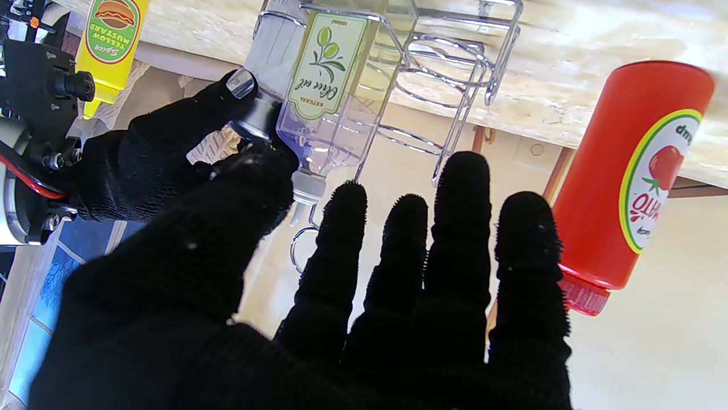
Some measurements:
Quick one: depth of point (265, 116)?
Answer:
~186 mm.
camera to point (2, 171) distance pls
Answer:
~158 mm.
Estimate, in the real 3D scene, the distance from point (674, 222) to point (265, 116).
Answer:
~401 mm.
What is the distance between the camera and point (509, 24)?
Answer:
~164 mm.
